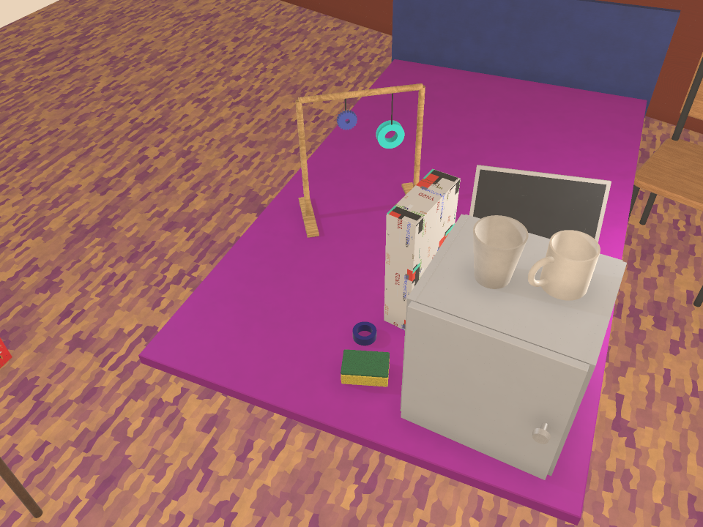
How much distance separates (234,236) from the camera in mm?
2905

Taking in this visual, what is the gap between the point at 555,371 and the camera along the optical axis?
870 millimetres

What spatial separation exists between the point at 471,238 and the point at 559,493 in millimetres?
454

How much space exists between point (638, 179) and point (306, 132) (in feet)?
6.208

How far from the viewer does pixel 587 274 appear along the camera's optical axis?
0.906 m

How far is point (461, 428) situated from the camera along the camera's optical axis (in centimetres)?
106.8

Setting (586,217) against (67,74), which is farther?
(67,74)

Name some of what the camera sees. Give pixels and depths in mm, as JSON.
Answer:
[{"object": "box", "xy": [416, 238], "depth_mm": 1125}]

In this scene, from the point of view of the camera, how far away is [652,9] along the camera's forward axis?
184.7 cm

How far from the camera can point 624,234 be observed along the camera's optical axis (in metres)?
1.519

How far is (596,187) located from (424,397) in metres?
0.677

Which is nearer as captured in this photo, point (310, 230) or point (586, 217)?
point (586, 217)

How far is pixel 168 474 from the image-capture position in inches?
79.19

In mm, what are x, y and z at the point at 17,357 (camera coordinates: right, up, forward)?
(-1306, -368, 2388)

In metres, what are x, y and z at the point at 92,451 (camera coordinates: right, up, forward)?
(-0.881, -0.639, 2.080)

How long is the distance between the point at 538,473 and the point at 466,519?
948 mm

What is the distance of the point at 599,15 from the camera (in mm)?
1916

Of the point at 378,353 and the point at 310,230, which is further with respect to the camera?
the point at 310,230
